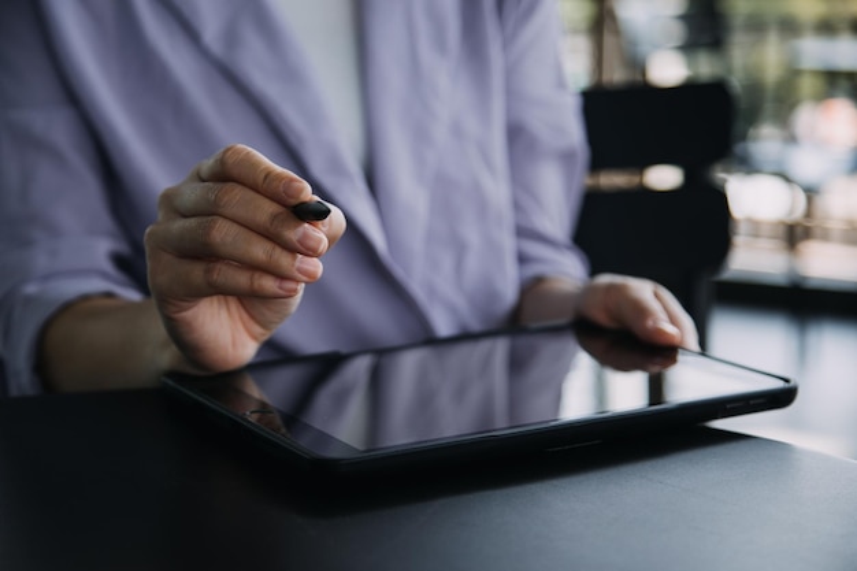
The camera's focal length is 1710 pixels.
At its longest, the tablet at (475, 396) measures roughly 26.2 cm.
